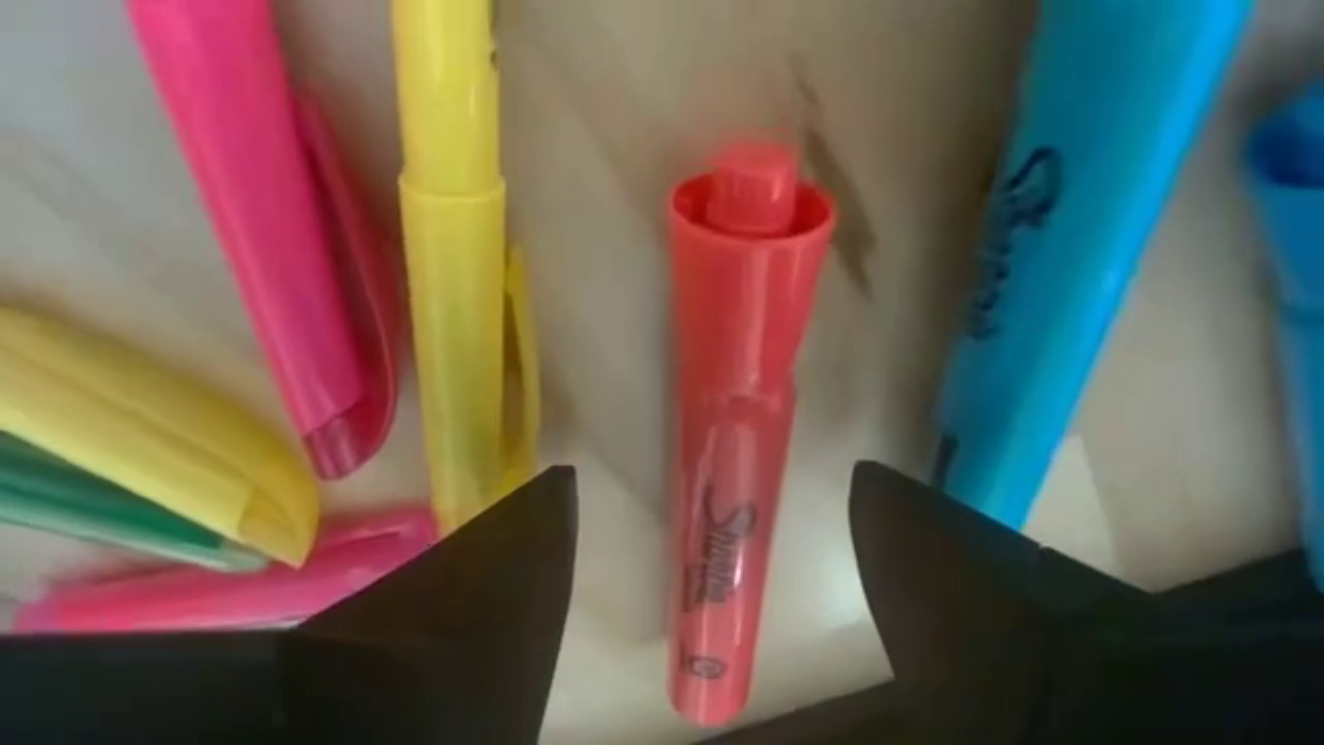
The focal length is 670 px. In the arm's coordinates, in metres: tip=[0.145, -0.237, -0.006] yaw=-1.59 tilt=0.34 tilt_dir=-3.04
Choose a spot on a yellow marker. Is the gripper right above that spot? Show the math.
Yellow marker: at (98, 404)
Going straight down, the gripper lands at: (721, 490)
Gap right in the picture: about -0.086 m
Gap up in the picture: about 0.022 m
Picture right, in the arm's axes = (cos(yaw), sin(yaw)) = (cos(-1.59), sin(-1.59)) = (-0.019, -1.000)
Picture up, in the arm's axes = (-sin(yaw), cos(yaw)) = (1.000, -0.019)
Move = gap right * picture right + gap up * picture up = -0.086 * (-0.019, -1.000) + 0.022 * (1.000, -0.019) = (0.024, 0.086) m
Goal = tip + move = (0.145, -0.237) + (0.024, 0.086) = (0.169, -0.151) m
Distance to move = sqrt(0.024^2 + 0.086^2) = 0.089 m
Lined up (within 0.02 m)? 0.089 >= 0.02, so no
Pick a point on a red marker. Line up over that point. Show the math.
Red marker: at (751, 216)
Going straight down, the gripper lands at: (721, 490)
Gap right in the picture: about 0.000 m
Gap up in the picture: about 0.050 m
Picture right, in the arm's axes = (cos(yaw), sin(yaw)) = (cos(-1.59), sin(-1.59)) = (-0.019, -1.000)
Picture up, in the arm's axes = (-sin(yaw), cos(yaw)) = (1.000, -0.019)
Move = gap right * picture right + gap up * picture up = 0.000 * (-0.019, -1.000) + 0.050 * (1.000, -0.019) = (0.050, -0.001) m
Goal = tip + move = (0.145, -0.237) + (0.050, -0.001) = (0.195, -0.238) m
Distance to move = sqrt(0.050^2 + (-0.001)^2) = 0.050 m
Lined up before moving (within 0.02 m)? 0.050 >= 0.02, so no
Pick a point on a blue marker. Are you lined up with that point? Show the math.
Blue marker: at (1128, 54)
Going straight down, the gripper lands at: (721, 490)
Gap right in the picture: about 0.035 m
Gap up in the picture: about 0.067 m
Picture right, in the arm's axes = (cos(yaw), sin(yaw)) = (cos(-1.59), sin(-1.59)) = (-0.019, -1.000)
Picture up, in the arm's axes = (-sin(yaw), cos(yaw)) = (1.000, -0.019)
Move = gap right * picture right + gap up * picture up = 0.035 * (-0.019, -1.000) + 0.067 * (1.000, -0.019) = (0.066, -0.036) m
Goal = tip + move = (0.145, -0.237) + (0.066, -0.036) = (0.211, -0.273) m
Distance to move = sqrt(0.066^2 + (-0.036)^2) = 0.075 m
Lined up (within 0.02 m)? 0.075 >= 0.02, so no
